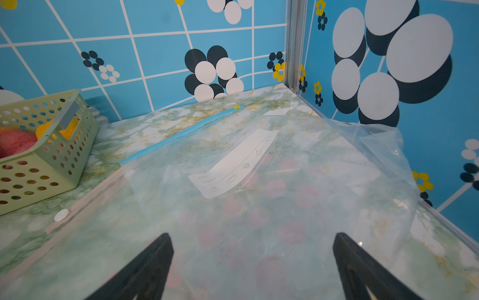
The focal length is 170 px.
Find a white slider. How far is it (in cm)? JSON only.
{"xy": [61, 215], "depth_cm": 24.0}
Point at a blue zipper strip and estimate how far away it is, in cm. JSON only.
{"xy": [181, 134], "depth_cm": 35.4}
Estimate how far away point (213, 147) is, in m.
0.321
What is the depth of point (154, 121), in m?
0.404
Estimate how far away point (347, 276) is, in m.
0.084
